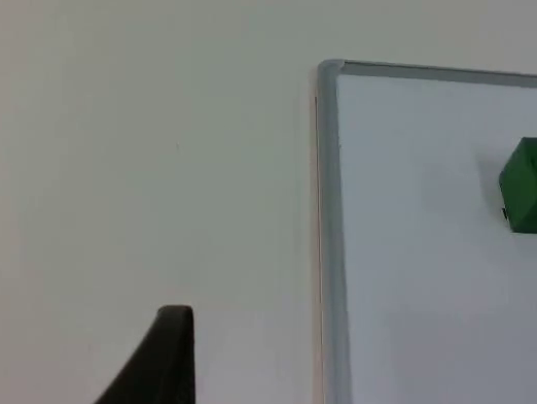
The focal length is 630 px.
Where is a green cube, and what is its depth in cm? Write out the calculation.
Pixel: (522, 186)
Opposite edges: (517, 144), (517, 232)
Size in pixels = 232 - 144 = 88 px
Real size ≈ 6.2 cm
Depth = focal length × real size / size in pixels = 630 × 6.2 / 88 = 44.4 cm
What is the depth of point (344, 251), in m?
0.448
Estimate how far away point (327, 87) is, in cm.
54.3
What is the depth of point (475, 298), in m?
0.430
